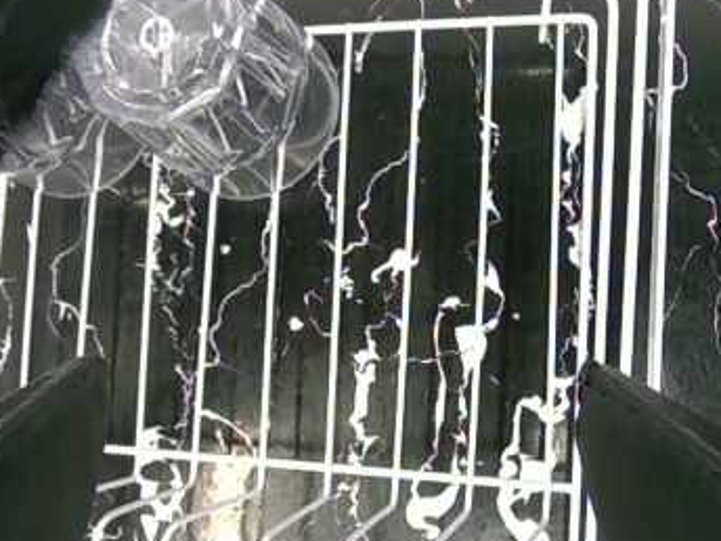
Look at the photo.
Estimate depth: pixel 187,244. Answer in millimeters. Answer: 388
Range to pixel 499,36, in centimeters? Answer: 36.8
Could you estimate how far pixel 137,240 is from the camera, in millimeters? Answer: 393
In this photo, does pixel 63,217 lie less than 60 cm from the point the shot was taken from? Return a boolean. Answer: true
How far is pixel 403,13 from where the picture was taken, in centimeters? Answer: 37.6
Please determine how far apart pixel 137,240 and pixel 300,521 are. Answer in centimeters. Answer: 15.3
